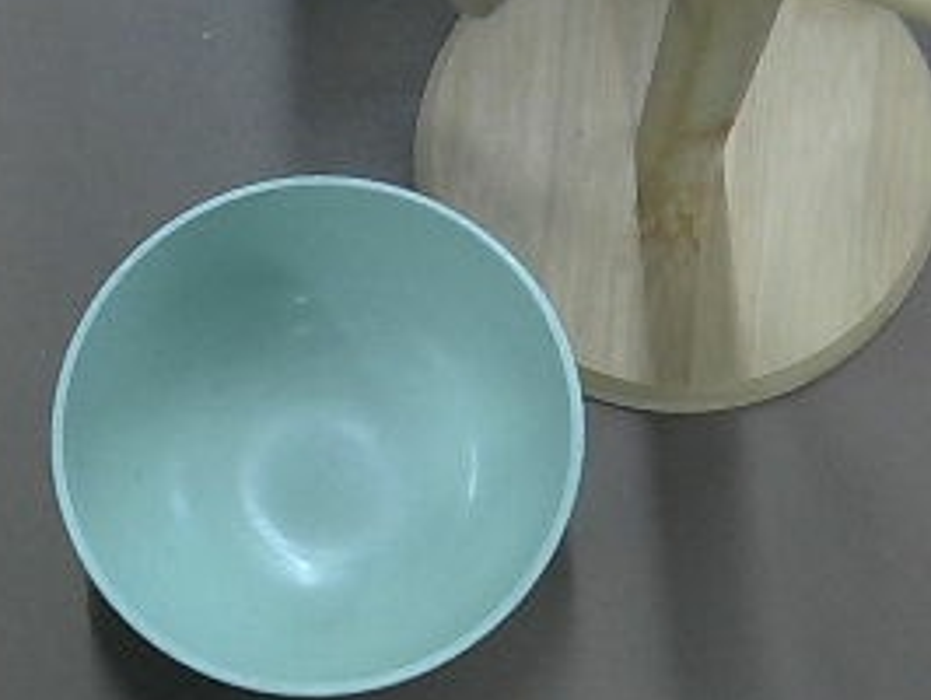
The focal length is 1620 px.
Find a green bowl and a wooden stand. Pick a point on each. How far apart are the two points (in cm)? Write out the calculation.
Green bowl: pixel (316, 393), depth: about 46.2 cm
Wooden stand: pixel (698, 131), depth: about 42.5 cm
Offset across the image: about 12.1 cm
Depth offset = 46.2 - 42.5 = 3.7 cm
Straight-line distance = sqrt(offset across the image^2 + depth offset^2) = sqrt(12.1^2 + 3.7^2) = 12.7 cm
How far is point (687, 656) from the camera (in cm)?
45.0
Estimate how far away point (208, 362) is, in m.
0.452
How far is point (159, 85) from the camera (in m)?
0.497
